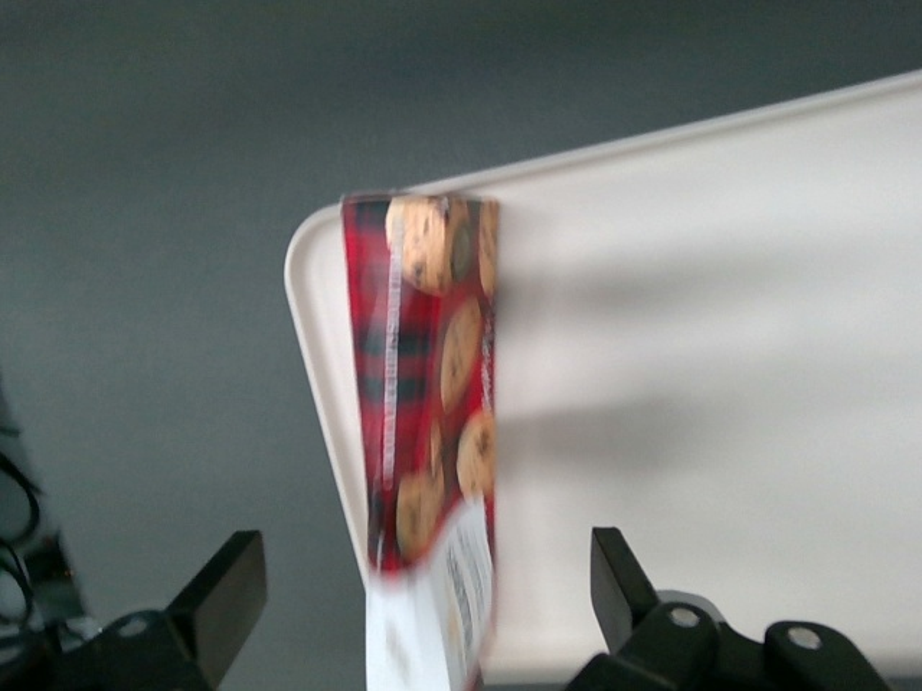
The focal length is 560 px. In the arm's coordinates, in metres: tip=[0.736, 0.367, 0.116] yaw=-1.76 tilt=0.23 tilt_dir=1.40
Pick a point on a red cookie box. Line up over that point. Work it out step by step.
Red cookie box: at (430, 432)
Going straight down, the gripper lands at: (437, 509)
Offset right in the image ≈ -0.003 m
Offset up in the image ≈ 0.023 m
Image right, in the arm's axes = (cos(yaw), sin(yaw)) = (cos(-1.76), sin(-1.76)) = (-0.188, -0.982)
Image up, in the arm's axes = (-sin(yaw), cos(yaw)) = (0.982, -0.188)
Move = offset right · image right + offset up · image up = -0.003 · (-0.188, -0.982) + 0.023 · (0.982, -0.188) = (0.023, -0.001) m
New position = tip + move = (0.736, 0.367) + (0.023, -0.001) = (0.759, 0.366) m
Length of the move = √(0.023² + (-0.001)²) = 0.023 m
Already lined up (within 0.02 m)? 0.023 ≥ 0.02, so no
